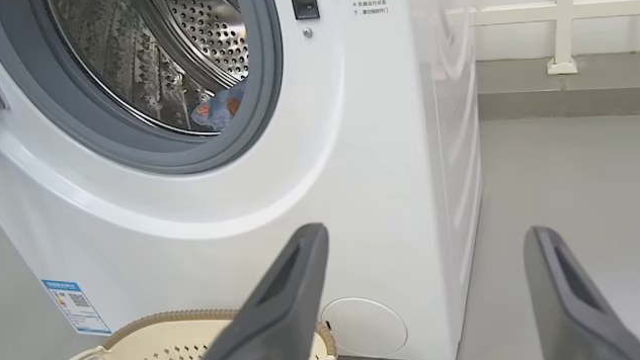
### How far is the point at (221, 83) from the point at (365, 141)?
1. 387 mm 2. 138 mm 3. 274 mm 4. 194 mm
1

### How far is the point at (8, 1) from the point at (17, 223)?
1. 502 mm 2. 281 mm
2

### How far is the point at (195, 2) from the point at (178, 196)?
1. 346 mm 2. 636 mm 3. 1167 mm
1

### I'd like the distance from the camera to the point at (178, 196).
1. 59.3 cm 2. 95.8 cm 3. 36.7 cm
1

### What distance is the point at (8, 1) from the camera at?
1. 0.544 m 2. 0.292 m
1

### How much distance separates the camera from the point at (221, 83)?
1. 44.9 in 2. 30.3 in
2

